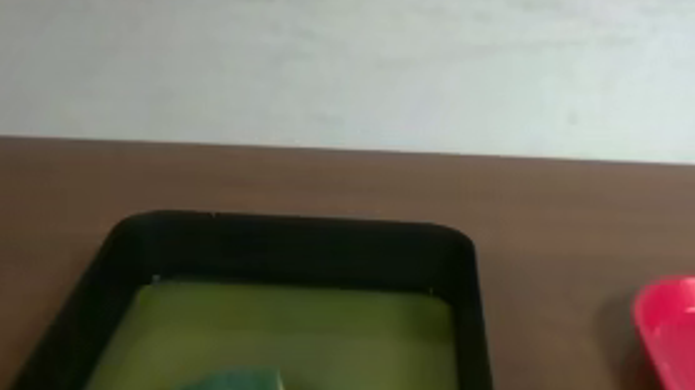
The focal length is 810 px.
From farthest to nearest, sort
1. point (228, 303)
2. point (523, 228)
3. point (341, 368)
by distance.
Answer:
1. point (523, 228)
2. point (228, 303)
3. point (341, 368)

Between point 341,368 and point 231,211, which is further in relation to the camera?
point 231,211

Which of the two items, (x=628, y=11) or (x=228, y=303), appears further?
(x=628, y=11)

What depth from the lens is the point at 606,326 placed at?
16.72 inches

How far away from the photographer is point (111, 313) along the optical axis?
404 mm

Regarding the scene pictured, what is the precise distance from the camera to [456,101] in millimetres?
608

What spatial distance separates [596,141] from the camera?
0.61m

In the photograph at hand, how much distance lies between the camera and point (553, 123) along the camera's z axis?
0.61 m

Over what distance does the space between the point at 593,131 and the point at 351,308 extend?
282 mm

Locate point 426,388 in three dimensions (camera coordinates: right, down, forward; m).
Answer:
(0.037, 0.090, 0.370)

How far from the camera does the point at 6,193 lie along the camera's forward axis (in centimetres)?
55.1

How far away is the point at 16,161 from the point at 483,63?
34.4cm

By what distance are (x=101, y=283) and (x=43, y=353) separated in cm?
6.6

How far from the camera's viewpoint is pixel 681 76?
592 millimetres

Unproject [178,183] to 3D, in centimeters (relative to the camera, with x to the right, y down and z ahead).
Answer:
(-11.6, -0.7, 56.9)

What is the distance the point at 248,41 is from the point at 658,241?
1.034 ft

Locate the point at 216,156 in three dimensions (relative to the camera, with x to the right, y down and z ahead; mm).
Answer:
(-96, -28, 609)

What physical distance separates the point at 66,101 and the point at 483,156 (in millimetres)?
316

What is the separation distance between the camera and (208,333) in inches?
16.02

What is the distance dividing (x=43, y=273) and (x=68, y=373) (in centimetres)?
12.3

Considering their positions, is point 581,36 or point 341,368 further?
point 581,36

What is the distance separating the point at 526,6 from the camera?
1.892ft

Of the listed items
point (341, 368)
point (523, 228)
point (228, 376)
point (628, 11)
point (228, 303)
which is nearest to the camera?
point (228, 376)
